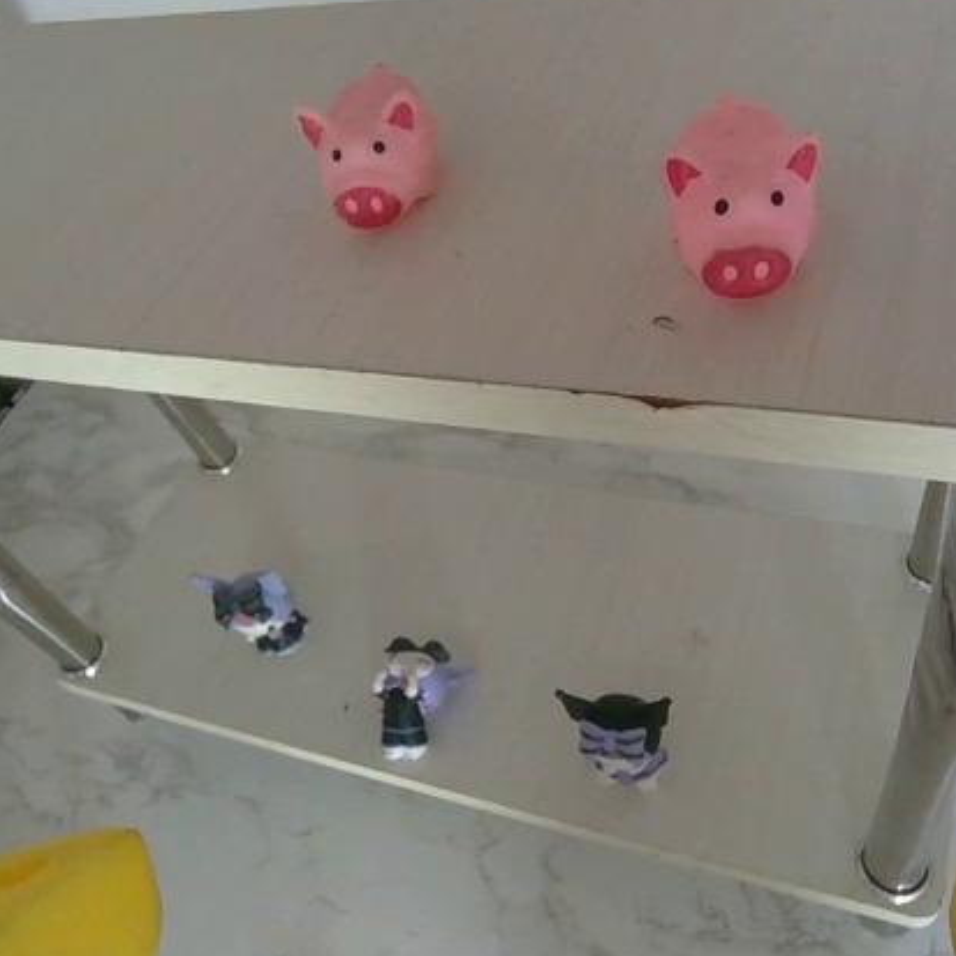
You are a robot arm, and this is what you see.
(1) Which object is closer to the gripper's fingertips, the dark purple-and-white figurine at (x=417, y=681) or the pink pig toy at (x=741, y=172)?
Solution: pink pig toy
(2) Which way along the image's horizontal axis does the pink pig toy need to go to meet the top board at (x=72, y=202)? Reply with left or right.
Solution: left
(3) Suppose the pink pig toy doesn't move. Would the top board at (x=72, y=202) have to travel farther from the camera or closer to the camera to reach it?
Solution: closer
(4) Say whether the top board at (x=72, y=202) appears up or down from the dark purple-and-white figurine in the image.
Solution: up
